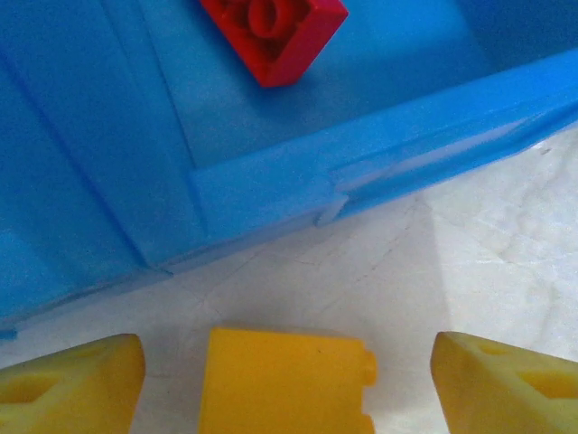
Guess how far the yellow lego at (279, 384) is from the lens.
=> about 84 millimetres
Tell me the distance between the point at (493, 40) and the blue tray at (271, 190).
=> about 125 millimetres
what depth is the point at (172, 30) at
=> about 133 millimetres
